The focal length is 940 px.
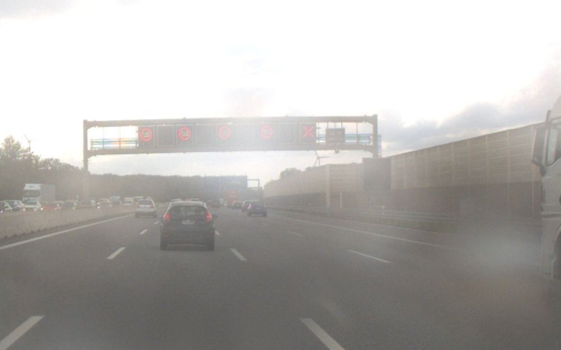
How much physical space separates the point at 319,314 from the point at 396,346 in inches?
120

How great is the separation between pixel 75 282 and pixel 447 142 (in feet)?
185

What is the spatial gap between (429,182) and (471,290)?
201 ft

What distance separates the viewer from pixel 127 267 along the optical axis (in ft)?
69.4

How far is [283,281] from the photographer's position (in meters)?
18.2

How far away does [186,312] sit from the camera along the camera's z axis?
12.9 m

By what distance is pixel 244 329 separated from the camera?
1123 centimetres

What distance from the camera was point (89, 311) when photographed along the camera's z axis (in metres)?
12.7

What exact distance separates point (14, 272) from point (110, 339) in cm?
965

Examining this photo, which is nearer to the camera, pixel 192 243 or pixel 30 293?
pixel 30 293

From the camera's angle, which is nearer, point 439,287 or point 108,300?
point 108,300

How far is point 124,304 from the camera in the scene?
1392cm

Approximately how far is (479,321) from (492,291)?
4.31 metres

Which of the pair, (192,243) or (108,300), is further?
(192,243)

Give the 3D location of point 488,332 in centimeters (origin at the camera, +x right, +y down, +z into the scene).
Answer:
(245, 178, 1142)

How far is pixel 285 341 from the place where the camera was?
10374 mm

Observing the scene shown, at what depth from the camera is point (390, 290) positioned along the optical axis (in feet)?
55.3

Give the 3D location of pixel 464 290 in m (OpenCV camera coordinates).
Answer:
(3.20, 1.93, 16.82)

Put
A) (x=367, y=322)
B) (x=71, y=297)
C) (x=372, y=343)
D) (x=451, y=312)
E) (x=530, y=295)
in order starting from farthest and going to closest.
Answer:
(x=530, y=295) → (x=71, y=297) → (x=451, y=312) → (x=367, y=322) → (x=372, y=343)

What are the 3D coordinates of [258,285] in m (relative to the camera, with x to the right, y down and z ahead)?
(-0.41, 1.94, 17.39)

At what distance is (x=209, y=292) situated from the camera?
15.7 m

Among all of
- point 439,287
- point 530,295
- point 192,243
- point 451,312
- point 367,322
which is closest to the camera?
point 367,322

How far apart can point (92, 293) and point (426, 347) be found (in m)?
6.92
